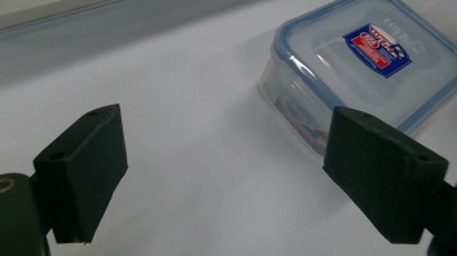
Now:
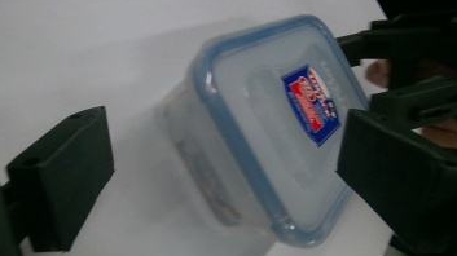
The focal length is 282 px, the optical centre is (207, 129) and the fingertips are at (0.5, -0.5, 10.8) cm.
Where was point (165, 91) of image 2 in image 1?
[261, 71]
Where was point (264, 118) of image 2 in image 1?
[332, 63]
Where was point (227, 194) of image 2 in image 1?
[315, 123]
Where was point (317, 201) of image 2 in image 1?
[391, 113]
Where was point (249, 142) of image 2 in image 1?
[321, 78]
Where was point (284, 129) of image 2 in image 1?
[349, 68]
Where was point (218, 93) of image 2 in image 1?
[293, 54]
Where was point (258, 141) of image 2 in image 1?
[328, 77]
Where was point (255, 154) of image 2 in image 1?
[327, 85]
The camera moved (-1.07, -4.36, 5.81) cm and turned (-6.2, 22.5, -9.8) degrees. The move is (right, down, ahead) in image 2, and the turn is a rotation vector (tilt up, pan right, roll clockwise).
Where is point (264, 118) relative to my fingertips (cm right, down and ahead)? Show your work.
Same point in image 1: (332, 63)
Lens distortion: small
Corrected for the turn = (332, 63) rotated by (6.2, -22.5, 9.8) degrees = (227, 49)
Disparity in y = 49 - 118 = -69 px
Pixels from centre = 49 - 129 = -80 px
Depth = (focal length * move down - pixels from centre * move ahead) / disparity = (282 * (-4.36) - (-80) * 5.81) / (-69) = (-1229.52 - (-464.8)) / (-69) = -764.72 / (-69) = 11.1 cm
Right of the camera = (x - centre x) * depth / focal length = (264 - 207) * 11.1 / 282 = 2.2 cm
Down from the camera = (y - centre y) * depth / focal length = (118 - 129) * 11.1 / 282 = -0.4 cm
From the fingertips = (right, down, depth) - fingertips = (2.2, -0.4, 11.1) - (0.5, -0.5, 10.8) = (1.7, 0.1, 0.3) cm
Between the fingers? yes
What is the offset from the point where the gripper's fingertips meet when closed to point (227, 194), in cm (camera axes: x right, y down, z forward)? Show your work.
Same point in image 1: (315, 123)
Lens distortion: small
Corrected for the turn = (315, 123) rotated by (6.2, -22.5, 9.8) degrees = (202, 102)
Disparity in y = 102 - 194 = -92 px
Pixels from centre = 102 - 129 = -27 px
Depth = (focal length * move down - pixels from centre * move ahead) / disparity = (282 * (-4.36) - (-27) * 5.81) / (-92) = (-1229.52 - (-156.87)) / (-92) = -1072.65 / (-92) = 11.7 cm
Right of the camera = (x - centre x) * depth / focal length = (227 - 207) * 11.7 / 282 = 0.8 cm
Down from the camera = (y - centre y) * depth / focal length = (194 - 129) * 11.7 / 282 = 2.7 cm
From the fingertips = (right, down, depth) - fingertips = (0.8, 2.7, 11.7) - (0.5, -0.5, 10.8) = (0.3, 3.2, 0.9) cm
Between the fingers? no
